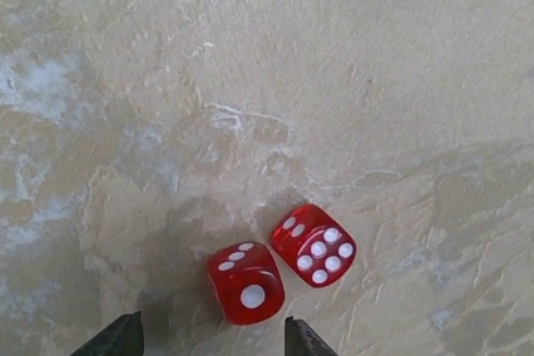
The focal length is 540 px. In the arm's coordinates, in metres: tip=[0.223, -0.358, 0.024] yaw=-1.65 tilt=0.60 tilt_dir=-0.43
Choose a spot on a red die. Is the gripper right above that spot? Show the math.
Red die: at (242, 268)
Spot straight below the gripper: (203, 307)
Error right in the picture ≈ 0.008 m
Error up in the picture ≈ 0.017 m
Picture right, in the arm's axes = (cos(yaw), sin(yaw)) = (cos(-1.65), sin(-1.65)) = (-0.079, -0.997)
Picture up, in the arm's axes = (-sin(yaw), cos(yaw)) = (0.997, -0.079)
Move = error right · picture right + error up · picture up = 0.008 · (-0.079, -0.997) + 0.017 · (0.997, -0.079) = (0.016, -0.009) m
Target = tip + move = (0.223, -0.358) + (0.016, -0.009) = (0.239, -0.367) m
Distance to move = √(0.016² + (-0.009)²) = 0.018 m
Lined up (within 0.02 m)? 0.018 < 0.02, so yes
